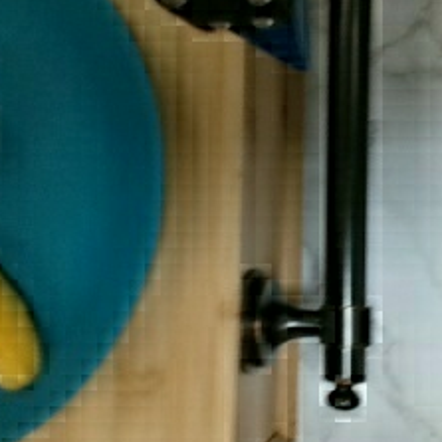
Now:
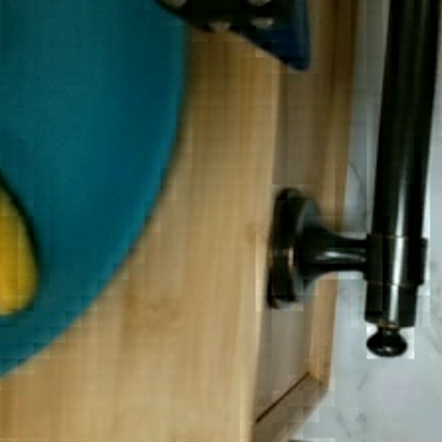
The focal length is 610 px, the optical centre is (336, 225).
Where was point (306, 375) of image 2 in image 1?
[275, 434]
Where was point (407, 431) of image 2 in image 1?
out of view
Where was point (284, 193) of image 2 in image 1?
[249, 273]
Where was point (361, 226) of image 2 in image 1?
[316, 298]
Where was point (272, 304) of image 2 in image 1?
[244, 370]
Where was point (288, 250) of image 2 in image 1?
[255, 322]
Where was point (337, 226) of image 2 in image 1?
[296, 301]
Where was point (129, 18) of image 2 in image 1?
[121, 141]
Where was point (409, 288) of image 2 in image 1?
[359, 349]
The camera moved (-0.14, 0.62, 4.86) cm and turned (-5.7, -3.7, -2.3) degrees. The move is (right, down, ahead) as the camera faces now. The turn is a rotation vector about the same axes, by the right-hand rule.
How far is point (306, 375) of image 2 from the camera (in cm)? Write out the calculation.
Same point in image 1: (275, 434)
Lens distortion: small
Corrected for the turn = (275, 434) rotated by (5.7, 3.7, 2.3) degrees = (309, 366)
Parallax in y = 366 - 375 = -9 px, too small to triangulate
Depth by eye ≈ 31.2 cm
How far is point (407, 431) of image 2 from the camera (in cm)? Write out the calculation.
Same point in image 1: out of view, so can't triangulate
Depth by eye ≈ 33.0 cm
